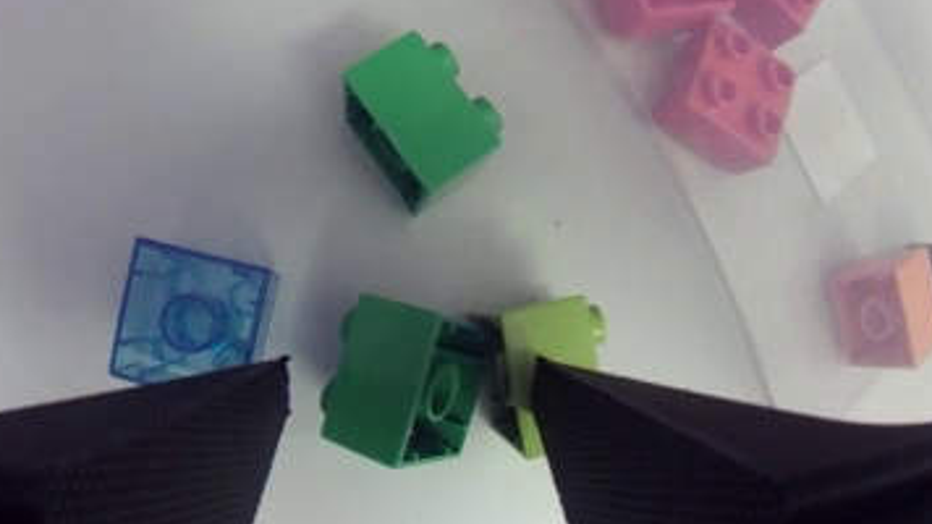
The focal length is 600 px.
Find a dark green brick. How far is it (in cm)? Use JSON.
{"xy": [422, 119], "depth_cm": 12.1}
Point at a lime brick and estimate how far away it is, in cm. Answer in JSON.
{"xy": [553, 339], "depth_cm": 11.7}
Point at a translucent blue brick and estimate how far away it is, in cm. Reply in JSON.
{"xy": [192, 313], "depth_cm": 12.1}
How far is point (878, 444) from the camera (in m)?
0.05
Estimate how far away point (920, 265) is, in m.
0.13
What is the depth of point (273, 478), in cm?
13.7
